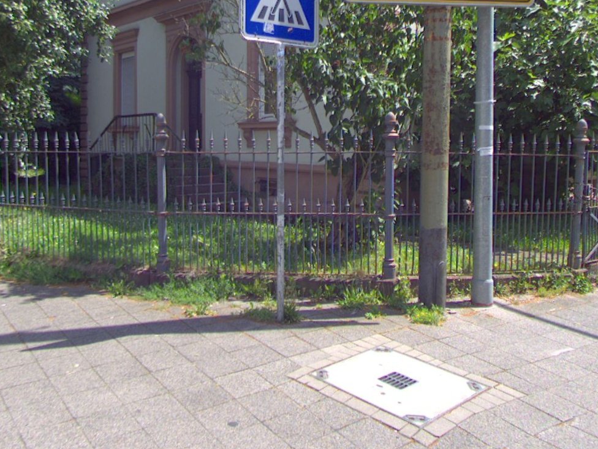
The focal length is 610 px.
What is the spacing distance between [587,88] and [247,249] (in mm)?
5489

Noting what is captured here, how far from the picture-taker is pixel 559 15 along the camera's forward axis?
9867 millimetres

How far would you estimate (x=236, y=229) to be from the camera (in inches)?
319

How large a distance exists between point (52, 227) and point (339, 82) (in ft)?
13.8

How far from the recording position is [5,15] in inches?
316

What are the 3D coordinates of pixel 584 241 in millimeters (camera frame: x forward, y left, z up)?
(7679, -3441, -189)

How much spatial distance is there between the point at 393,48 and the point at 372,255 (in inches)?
92.9

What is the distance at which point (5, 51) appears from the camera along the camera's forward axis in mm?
8669

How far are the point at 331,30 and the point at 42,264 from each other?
4231mm

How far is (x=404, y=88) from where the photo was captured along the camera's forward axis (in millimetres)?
7064

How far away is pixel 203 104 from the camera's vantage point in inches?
533

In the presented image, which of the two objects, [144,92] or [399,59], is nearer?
[399,59]

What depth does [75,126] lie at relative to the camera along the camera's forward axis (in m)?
18.9

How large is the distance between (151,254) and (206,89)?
7809mm

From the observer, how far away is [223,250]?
6485mm

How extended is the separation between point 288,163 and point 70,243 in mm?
5658

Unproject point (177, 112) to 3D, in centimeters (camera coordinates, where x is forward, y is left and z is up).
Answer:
(1481, 304, 267)

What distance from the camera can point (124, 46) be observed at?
16.1 meters

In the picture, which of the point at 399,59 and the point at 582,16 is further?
the point at 582,16

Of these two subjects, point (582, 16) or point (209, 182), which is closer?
point (582, 16)

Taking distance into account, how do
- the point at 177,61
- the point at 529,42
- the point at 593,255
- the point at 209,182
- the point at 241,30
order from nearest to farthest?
the point at 241,30, the point at 593,255, the point at 529,42, the point at 209,182, the point at 177,61

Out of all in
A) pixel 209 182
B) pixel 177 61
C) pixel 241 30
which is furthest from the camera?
pixel 177 61

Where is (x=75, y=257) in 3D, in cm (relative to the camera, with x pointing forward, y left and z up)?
(633, 236, -34)
